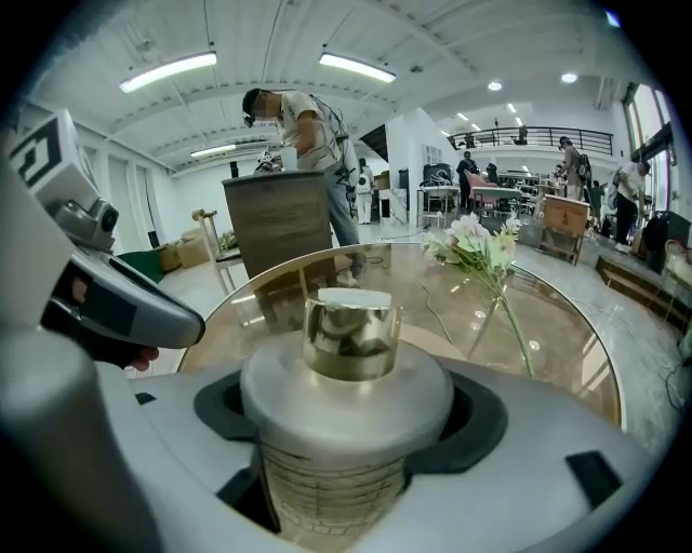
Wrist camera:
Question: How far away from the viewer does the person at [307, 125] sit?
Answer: 32.1 inches

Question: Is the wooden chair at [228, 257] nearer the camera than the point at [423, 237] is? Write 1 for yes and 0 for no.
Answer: 1

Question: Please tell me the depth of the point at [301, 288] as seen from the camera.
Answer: 17.1 inches

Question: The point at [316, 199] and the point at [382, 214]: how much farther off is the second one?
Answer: 110.0 inches

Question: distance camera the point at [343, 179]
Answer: 41.0 inches

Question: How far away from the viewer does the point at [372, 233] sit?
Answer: 107.2 inches

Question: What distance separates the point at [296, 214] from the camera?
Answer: 29.0 inches

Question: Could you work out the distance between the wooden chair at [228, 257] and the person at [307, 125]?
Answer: 36.9 inches

